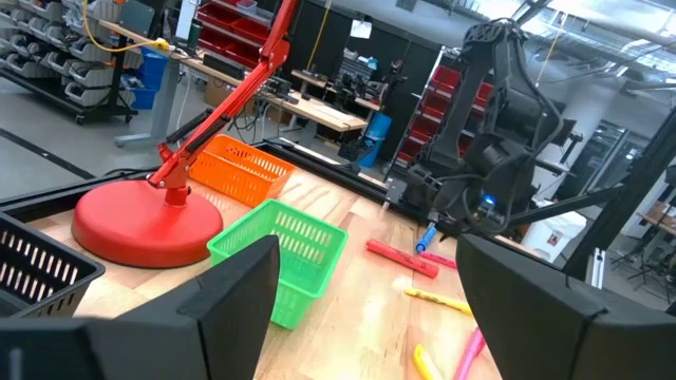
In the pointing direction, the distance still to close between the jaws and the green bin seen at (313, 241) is 29.6 centimetres.
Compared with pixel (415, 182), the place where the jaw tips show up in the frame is lower.
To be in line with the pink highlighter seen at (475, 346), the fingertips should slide 15.1 centimetres to the right.
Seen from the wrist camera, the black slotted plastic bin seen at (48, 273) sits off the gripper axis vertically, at 8.5 centimetres down.
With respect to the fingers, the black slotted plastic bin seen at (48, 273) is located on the left.
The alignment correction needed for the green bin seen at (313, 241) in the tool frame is 4.7 centimetres to the left and 15.3 centimetres down.
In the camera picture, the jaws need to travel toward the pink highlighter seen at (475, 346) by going down.
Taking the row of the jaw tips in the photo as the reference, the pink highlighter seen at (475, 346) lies below it.
